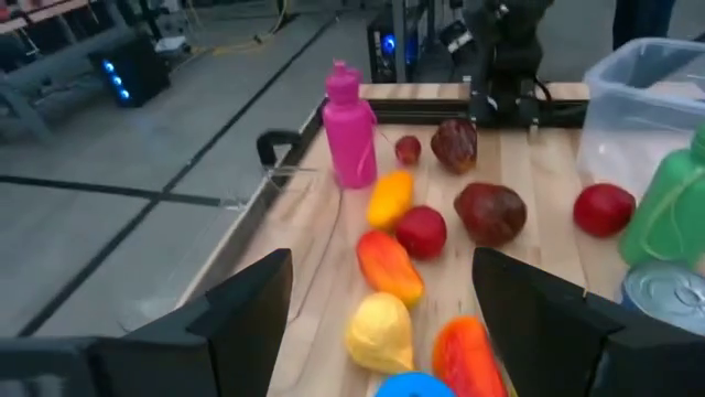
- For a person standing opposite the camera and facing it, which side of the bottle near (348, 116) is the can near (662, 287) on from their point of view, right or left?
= left
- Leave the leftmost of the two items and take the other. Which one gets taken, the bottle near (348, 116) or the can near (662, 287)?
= the can
